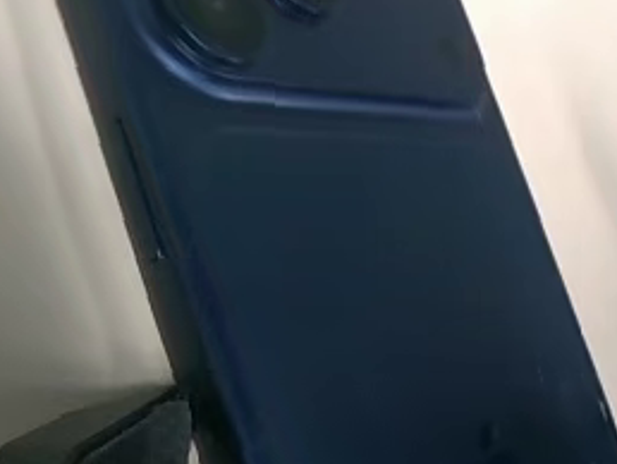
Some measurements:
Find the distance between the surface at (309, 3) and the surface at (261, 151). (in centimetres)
2.6
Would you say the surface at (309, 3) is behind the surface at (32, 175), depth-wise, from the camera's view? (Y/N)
Y.
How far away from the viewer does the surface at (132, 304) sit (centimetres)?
10.7
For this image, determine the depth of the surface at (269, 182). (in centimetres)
11.6
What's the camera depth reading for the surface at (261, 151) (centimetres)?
11.7
